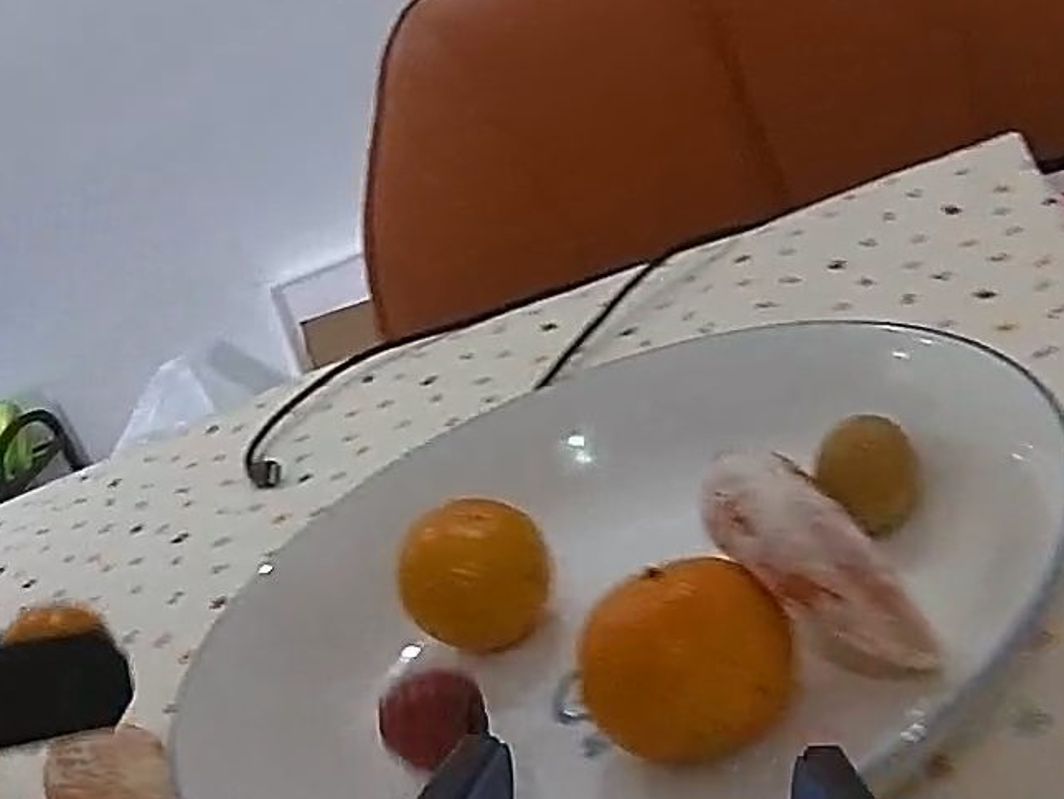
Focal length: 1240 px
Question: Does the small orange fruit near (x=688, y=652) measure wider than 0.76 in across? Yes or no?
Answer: yes

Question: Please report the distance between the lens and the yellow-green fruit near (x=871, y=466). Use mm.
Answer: Estimated at 283 mm.

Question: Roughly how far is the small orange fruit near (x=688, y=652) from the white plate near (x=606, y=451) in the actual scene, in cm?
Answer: Around 11.9 cm, point to point.

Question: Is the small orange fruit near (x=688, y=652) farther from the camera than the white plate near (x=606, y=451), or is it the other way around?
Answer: The farther one is the white plate.

